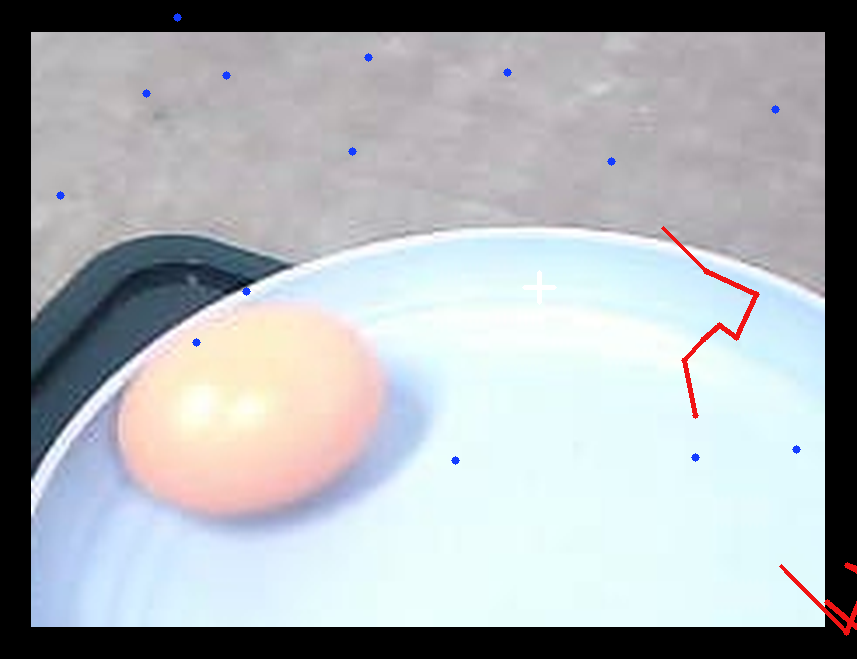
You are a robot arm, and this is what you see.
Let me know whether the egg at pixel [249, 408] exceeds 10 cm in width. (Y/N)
N.
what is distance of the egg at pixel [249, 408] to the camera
About 31.7 cm.
